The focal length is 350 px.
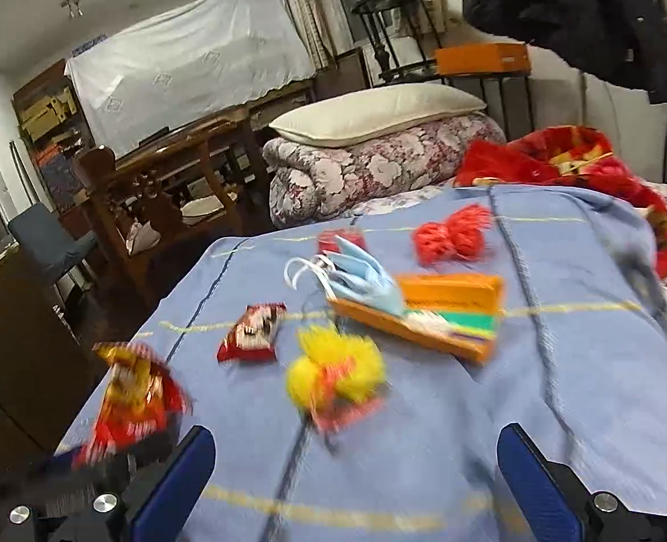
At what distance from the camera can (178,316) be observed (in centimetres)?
36.4

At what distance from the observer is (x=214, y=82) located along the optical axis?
2.661 metres

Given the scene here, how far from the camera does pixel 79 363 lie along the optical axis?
41.83 inches

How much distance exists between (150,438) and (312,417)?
98 mm

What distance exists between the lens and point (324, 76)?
2.797 metres

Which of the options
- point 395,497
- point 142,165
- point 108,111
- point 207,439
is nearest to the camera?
point 207,439

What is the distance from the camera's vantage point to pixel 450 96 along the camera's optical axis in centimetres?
112.6

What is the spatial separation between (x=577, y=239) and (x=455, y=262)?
0.125 m

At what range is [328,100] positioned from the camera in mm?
1145

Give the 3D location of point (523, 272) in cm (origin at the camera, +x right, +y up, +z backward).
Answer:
(14.9, 0.3, -25.2)

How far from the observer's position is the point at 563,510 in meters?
0.054

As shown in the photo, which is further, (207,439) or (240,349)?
(240,349)

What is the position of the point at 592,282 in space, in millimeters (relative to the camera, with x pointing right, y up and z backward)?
(195, -1, -216)

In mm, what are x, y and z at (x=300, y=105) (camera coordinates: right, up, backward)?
(-322, 1553, -3047)

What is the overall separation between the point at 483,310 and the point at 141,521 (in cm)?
20.6

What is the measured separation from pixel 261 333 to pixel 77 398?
44.59 inches

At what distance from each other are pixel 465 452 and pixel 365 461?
5.2 centimetres

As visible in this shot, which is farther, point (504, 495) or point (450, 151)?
point (450, 151)

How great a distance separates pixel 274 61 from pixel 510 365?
3.343 meters

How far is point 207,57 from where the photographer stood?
8.349 ft

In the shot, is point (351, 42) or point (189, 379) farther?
point (351, 42)

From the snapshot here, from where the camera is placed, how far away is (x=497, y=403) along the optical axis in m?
0.160

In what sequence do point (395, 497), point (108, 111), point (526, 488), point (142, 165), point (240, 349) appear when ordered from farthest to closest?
point (108, 111), point (142, 165), point (240, 349), point (395, 497), point (526, 488)
